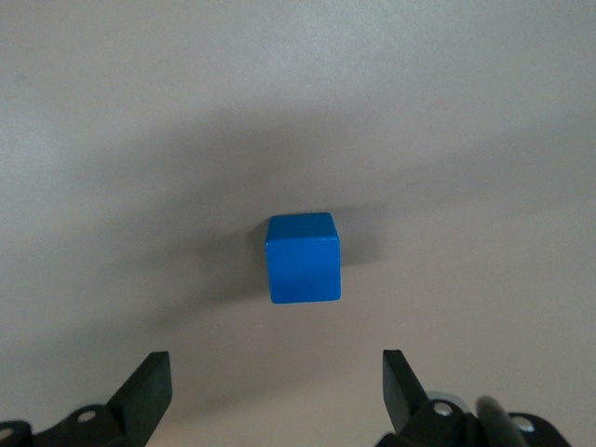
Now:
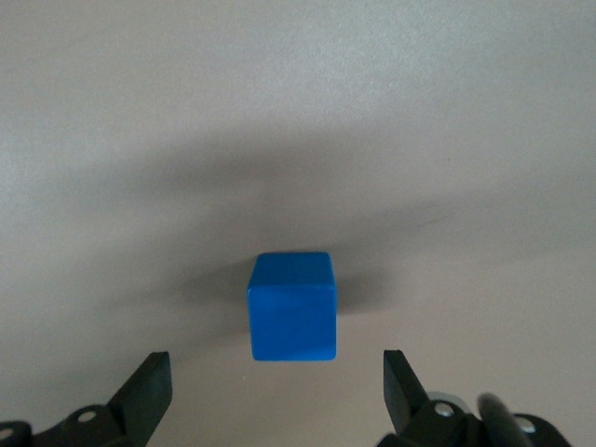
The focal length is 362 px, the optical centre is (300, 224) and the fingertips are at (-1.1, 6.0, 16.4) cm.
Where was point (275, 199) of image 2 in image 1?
[282, 168]
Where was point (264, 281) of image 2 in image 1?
[280, 236]
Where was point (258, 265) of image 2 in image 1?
[271, 225]
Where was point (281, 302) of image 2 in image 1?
[294, 252]
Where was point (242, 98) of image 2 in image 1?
[252, 80]
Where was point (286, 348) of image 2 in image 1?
[299, 292]
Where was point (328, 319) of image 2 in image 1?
[333, 265]
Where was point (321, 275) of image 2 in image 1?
[326, 229]
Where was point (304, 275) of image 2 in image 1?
[311, 230]
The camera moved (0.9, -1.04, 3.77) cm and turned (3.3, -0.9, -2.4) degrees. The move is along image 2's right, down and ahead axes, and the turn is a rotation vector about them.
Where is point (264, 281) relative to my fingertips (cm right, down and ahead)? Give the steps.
Match in image 1: (280, 236)
Lens distortion: small
With the camera's turn undone = (280, 236) rotated by (-3.3, 0.9, 2.4) degrees = (285, 256)
Parallax in y = 256 - 281 = -25 px
Pixels from centre = 256 - 224 = 32 px
Depth = (focal length * move down - pixels from centre * move ahead) / parallax = (362 * (-1.04) - 32 * 3.77) / (-25) = (-376.48 - 120.64) / (-25) = -497.12 / (-25) = 19.9 cm
Right of the camera = (x - centre x) * depth / focal length = (264 - 300) * 19.9 / 362 = -2.0 cm
Down from the camera = (y - centre y) * depth / focal length = (281 - 224) * 19.9 / 362 = 3.1 cm
Offset = (right, down, depth) - fingertips = (-2.0, 3.1, 19.9) - (-1.1, 6.0, 16.4) = (-0.9, -2.9, 3.5) cm
Would the fingertips close on that exact spot? no
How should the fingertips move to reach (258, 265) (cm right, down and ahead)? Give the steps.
Match in image 1: (271, 225)
Lens distortion: small
With the camera's turn undone = (271, 225) rotated by (-3.3, 0.9, 2.4) degrees = (276, 245)
Parallax in y = 245 - 265 = -20 px
Pixels from centre = 245 - 224 = 21 px
Depth = (focal length * move down - pixels from centre * move ahead) / parallax = (362 * (-1.04) - 21 * 3.77) / (-20) = (-376.48 - 79.17) / (-20) = -455.65 / (-20) = 22.8 cm
Right of the camera = (x - centre x) * depth / focal length = (258 - 300) * 22.8 / 362 = -2.6 cm
Down from the camera = (y - centre y) * depth / focal length = (265 - 224) * 22.8 / 362 = 2.6 cm
Offset = (right, down, depth) - fingertips = (-2.6, 2.6, 22.8) - (-1.1, 6.0, 16.4) = (-1.5, -3.4, 6.4) cm
Would the fingertips close on that exact spot? no
